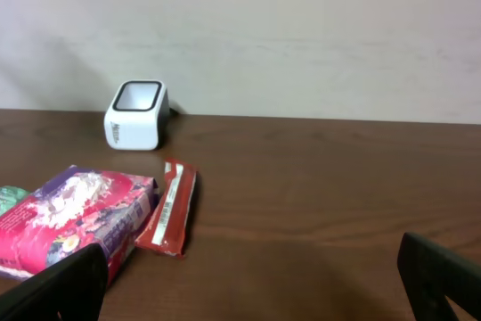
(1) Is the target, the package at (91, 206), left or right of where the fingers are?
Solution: Left
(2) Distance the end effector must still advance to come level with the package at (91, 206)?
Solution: 16.4 centimeters
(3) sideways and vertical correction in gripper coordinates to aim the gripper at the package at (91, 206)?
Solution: Left: 15.2 centimeters, then down: 8.7 centimeters
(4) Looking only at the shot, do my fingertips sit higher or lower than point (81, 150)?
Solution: Lower
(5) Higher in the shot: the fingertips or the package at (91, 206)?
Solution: The package at (91, 206)
